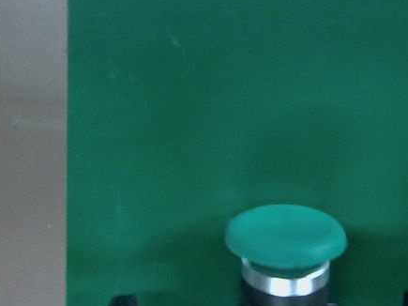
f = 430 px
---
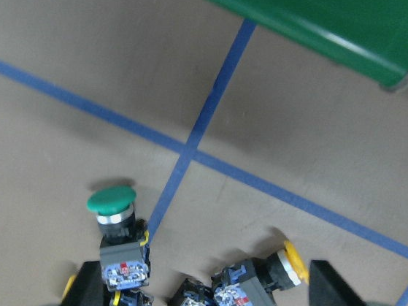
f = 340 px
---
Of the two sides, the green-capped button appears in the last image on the left.
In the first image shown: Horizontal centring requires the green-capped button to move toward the left.
